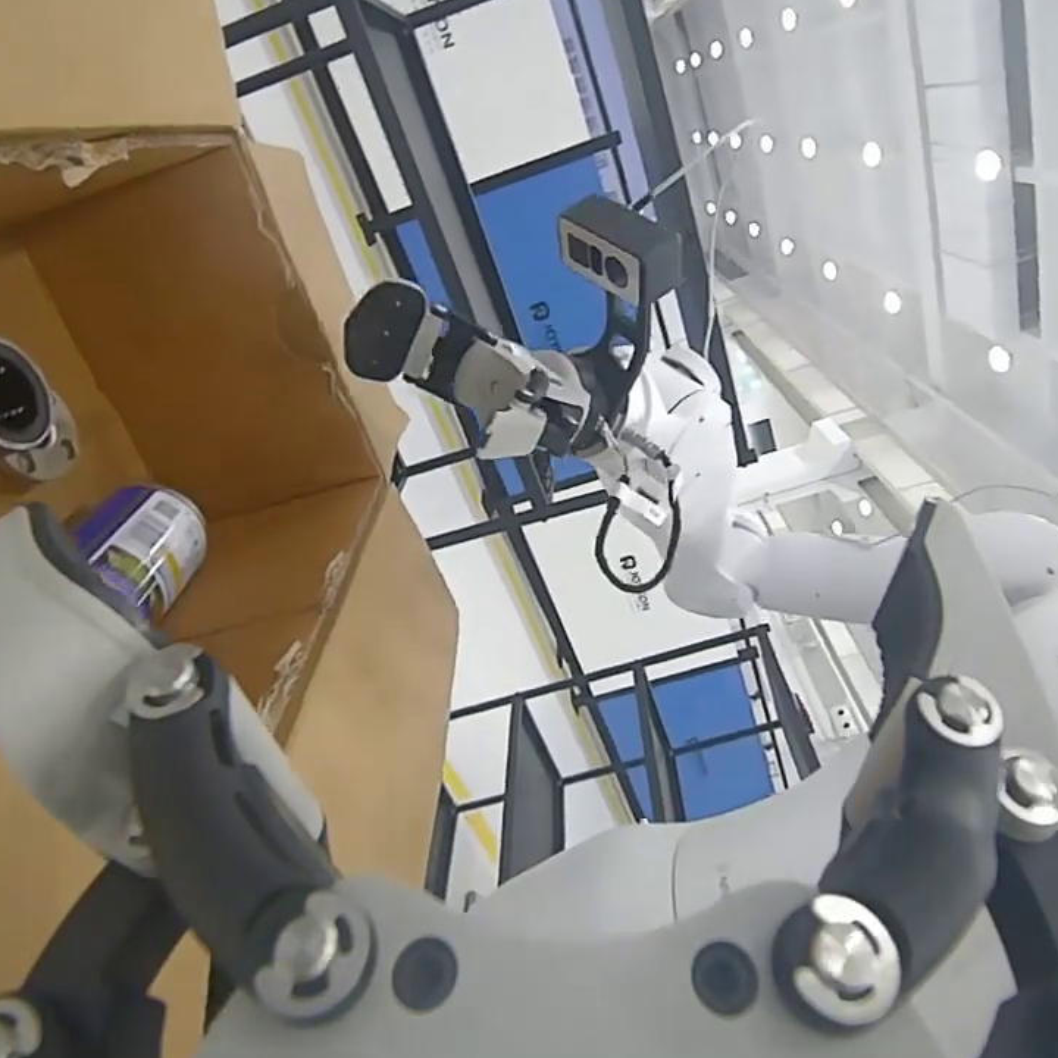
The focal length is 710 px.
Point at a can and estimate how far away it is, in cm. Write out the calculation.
Pixel: (141, 547)
Edge pixels: (104, 501), (187, 584)
Size in the image = sqrt((187 - 104)**2 + (584 - 501)**2) = 117 px
Actual size ~ 6.5 cm
Depth = focal length * actual size / size in the image = 710 * 6.5 / 117 = 39.4 cm
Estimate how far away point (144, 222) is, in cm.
40.8
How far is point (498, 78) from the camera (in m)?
2.740
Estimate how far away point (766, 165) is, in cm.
657.2
